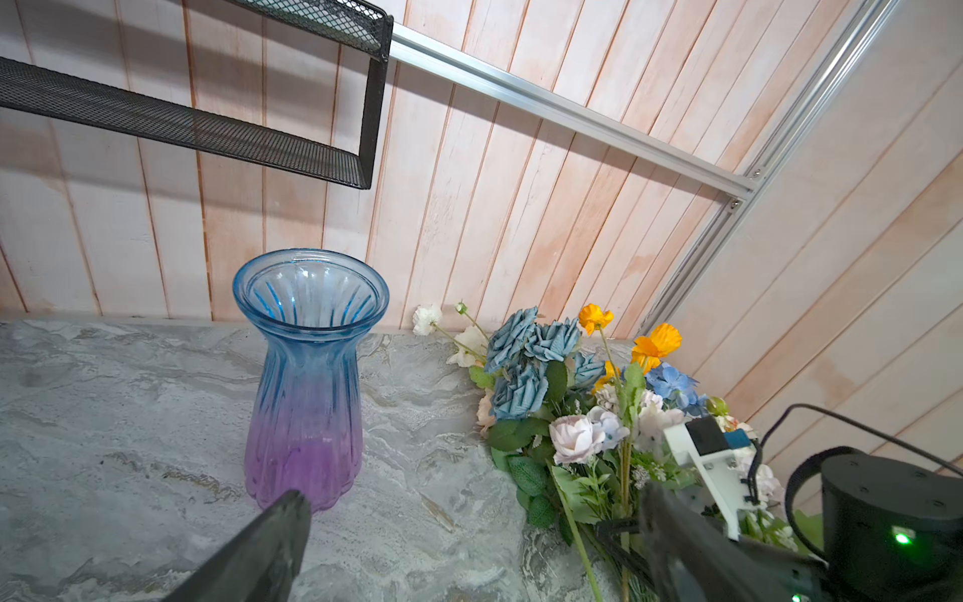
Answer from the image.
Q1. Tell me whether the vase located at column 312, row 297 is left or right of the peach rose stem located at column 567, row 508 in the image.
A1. Left

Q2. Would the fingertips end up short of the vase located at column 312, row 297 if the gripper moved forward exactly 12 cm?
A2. Yes

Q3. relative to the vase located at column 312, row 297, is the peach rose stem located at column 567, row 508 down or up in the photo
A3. Down

